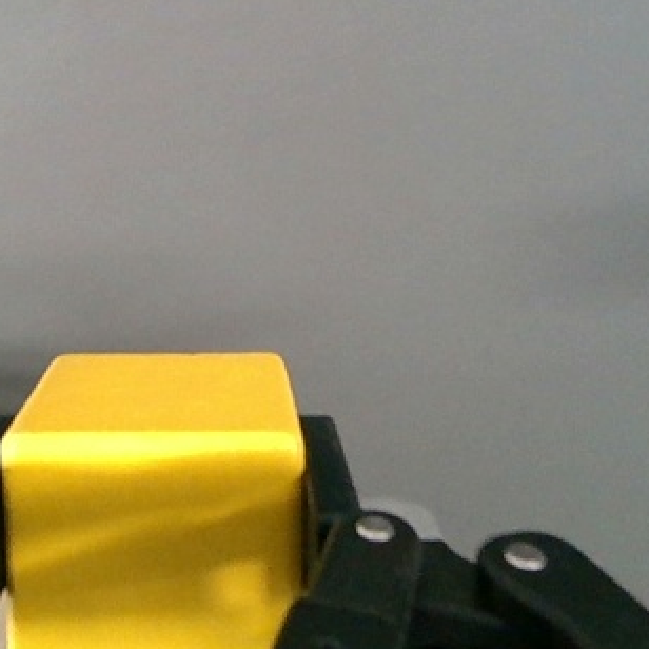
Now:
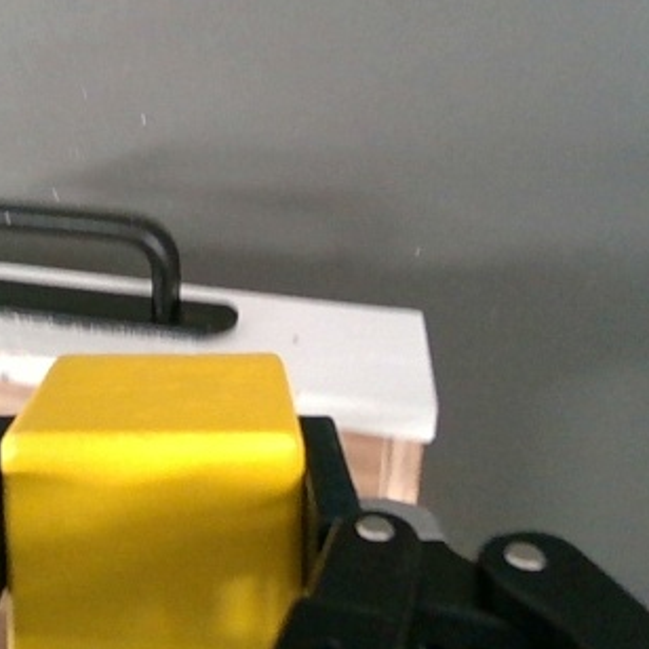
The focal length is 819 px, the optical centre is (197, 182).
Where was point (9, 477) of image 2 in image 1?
on the gripper
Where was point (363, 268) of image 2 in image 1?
hidden
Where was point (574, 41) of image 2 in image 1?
[190, 281]
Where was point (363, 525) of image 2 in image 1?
on the gripper
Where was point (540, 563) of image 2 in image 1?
on the gripper
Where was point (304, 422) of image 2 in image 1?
on the gripper
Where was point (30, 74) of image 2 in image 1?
out of view
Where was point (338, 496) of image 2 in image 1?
on the gripper
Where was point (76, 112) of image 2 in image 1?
out of view
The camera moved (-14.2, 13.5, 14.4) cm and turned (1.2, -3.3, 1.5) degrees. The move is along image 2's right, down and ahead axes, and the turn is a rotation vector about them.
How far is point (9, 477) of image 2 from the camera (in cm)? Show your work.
Same point in image 1: it moves with the camera, so can't triangulate
Depth by eye ~ 13.2 cm
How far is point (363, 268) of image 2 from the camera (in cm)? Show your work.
Same point in image 1: hidden, so can't triangulate
Depth by eye ~ 40.2 cm
